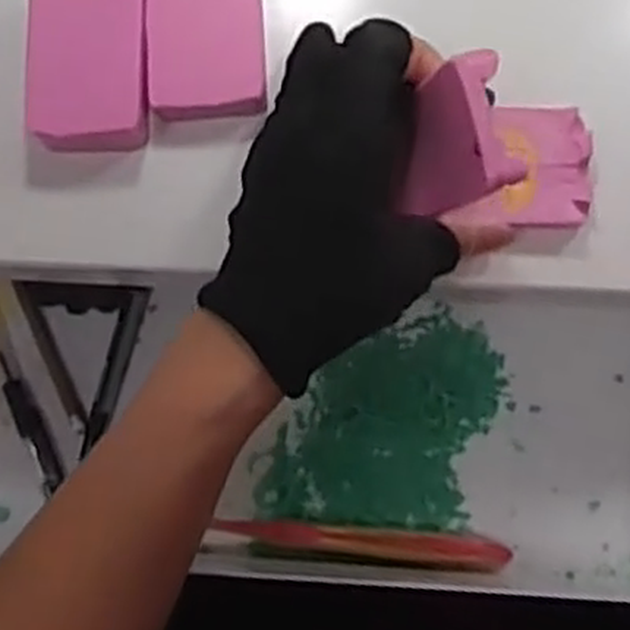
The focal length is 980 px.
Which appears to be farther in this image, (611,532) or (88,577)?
(611,532)

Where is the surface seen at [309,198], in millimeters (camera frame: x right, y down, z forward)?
(-2, -42, 352)

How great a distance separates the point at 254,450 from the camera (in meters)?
0.506

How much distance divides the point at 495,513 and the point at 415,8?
0.418 metres

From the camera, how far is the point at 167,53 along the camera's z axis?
1.294ft

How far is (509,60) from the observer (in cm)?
78.0

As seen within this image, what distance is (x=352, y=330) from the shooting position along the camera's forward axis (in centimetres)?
35.1

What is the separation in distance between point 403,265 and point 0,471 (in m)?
0.304

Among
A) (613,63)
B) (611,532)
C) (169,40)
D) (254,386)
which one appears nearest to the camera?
(254,386)

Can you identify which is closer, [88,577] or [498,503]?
[88,577]

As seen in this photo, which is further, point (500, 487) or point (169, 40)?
point (500, 487)

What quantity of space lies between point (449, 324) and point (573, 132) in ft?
0.473

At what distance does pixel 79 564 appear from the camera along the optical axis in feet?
1.129

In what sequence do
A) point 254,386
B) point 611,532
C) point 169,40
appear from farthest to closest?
point 611,532 > point 169,40 > point 254,386

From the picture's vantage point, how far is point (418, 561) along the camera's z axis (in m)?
0.481

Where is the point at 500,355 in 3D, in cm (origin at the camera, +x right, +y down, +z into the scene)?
(9.3, 2.0, 49.6)

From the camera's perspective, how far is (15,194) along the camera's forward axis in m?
0.401

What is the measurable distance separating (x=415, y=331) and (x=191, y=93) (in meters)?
0.179

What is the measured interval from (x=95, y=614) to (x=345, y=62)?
21.4cm

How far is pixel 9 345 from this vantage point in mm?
512

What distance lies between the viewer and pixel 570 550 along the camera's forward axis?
477mm

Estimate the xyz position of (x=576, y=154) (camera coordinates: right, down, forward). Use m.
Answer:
(0.102, -0.063, 0.386)

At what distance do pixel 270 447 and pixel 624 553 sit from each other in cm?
17.9
